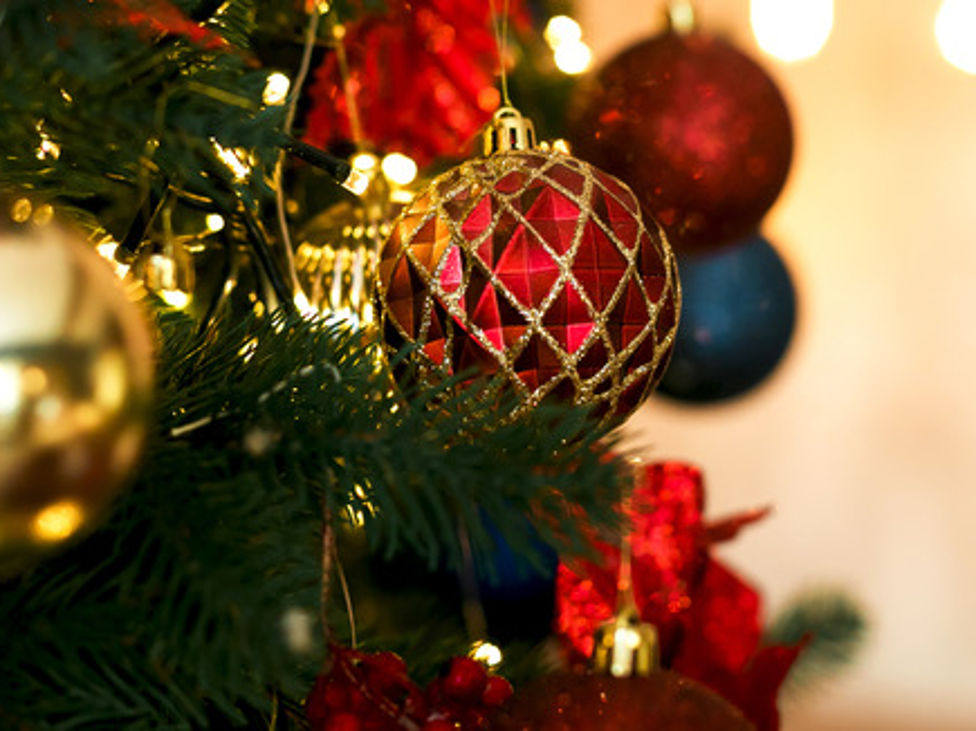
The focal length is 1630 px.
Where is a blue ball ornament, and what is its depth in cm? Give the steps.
Location: (730, 321)
Edge pixels: (696, 402), (763, 238)
Size in the image = √((763 − 696)² + (402 − 238)²) = 177 px
Physical size ≈ 5.5 cm
Depth = focal length × physical size / size in the image = 1630 × 5.5 / 177 = 50.6 cm
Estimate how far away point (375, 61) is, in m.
0.421
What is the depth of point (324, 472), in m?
0.299
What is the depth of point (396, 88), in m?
0.425
